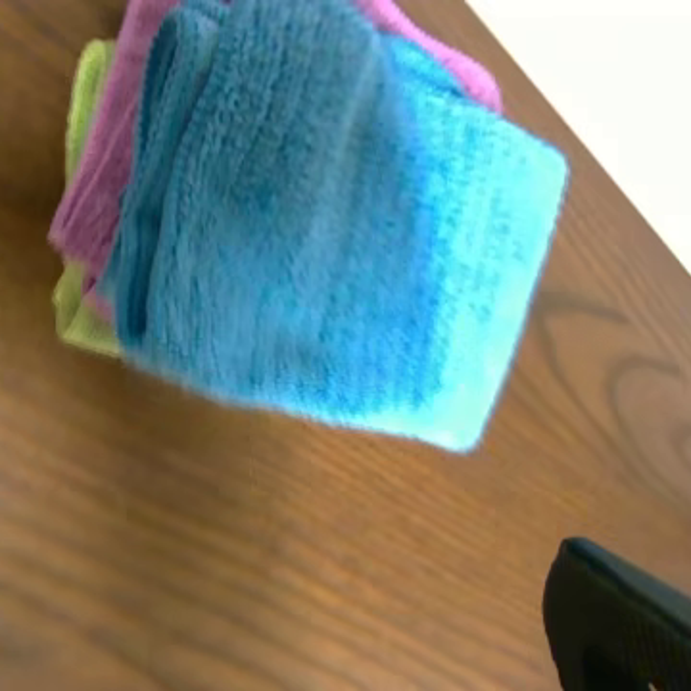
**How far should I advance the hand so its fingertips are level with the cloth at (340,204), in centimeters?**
~10.9 cm

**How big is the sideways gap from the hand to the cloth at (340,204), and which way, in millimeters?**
25 mm right

